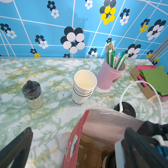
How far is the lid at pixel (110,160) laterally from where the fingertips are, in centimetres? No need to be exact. Looks like 9 cm right.
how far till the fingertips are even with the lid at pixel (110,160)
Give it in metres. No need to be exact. 0.07 m in the pointing direction.
